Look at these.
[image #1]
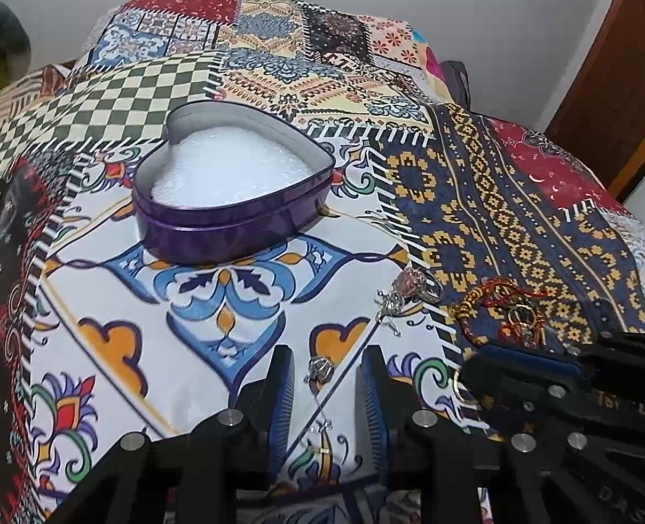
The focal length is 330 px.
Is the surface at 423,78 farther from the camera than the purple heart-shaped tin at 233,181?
yes

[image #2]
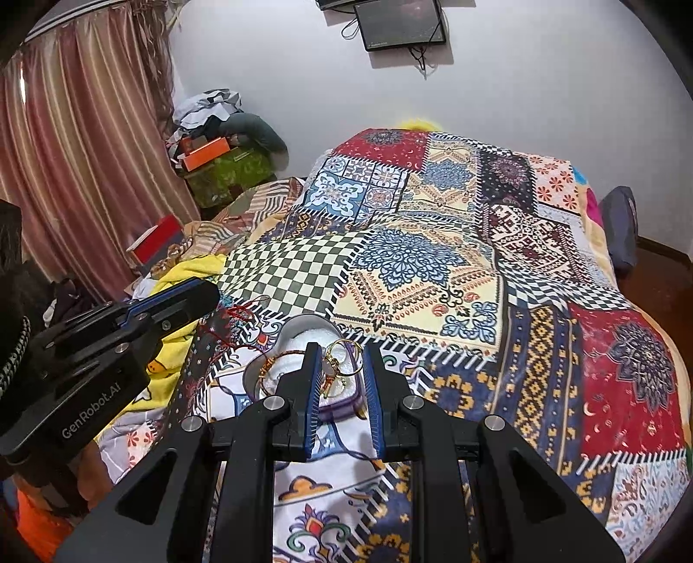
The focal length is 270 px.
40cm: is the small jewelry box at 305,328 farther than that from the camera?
no

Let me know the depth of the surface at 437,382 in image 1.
about 13.2cm

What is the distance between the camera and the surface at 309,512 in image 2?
about 14.8cm

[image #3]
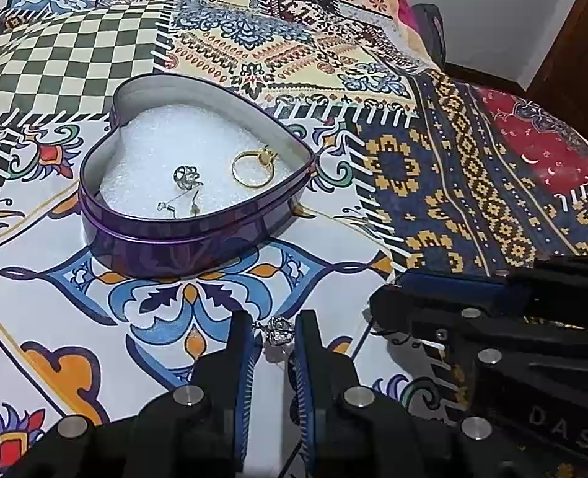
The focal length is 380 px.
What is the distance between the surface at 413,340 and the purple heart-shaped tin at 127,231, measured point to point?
about 12.5cm

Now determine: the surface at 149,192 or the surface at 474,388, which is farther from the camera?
the surface at 149,192

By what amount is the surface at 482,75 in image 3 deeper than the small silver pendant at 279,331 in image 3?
about 167.0cm

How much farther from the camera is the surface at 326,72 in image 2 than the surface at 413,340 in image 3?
95.5cm

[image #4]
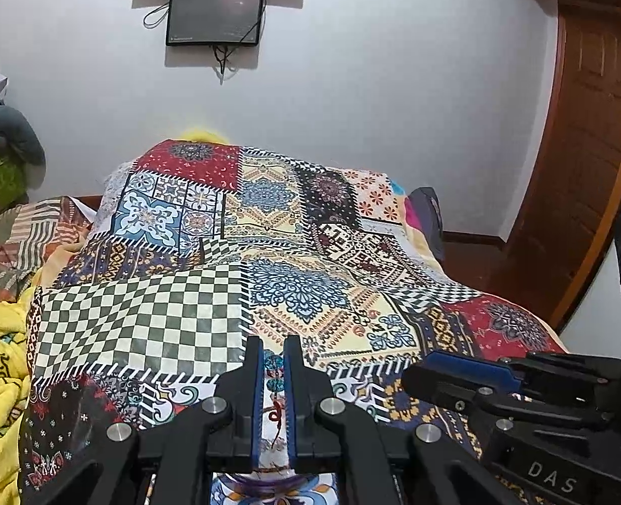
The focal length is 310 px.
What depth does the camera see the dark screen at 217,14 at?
about 95.4cm

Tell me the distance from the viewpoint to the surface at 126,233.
about 44.4cm

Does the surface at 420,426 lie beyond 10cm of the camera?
no

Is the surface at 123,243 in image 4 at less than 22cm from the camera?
no

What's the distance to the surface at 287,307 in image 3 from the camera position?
about 15.1cm

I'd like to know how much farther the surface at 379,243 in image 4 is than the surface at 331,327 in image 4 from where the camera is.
about 39.1cm

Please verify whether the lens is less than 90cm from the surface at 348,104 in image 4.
no

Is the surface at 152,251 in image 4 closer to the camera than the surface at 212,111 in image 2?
yes

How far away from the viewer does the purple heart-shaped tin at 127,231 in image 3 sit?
about 12.3cm

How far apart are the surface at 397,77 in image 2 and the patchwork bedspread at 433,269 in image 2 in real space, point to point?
about 127.7cm

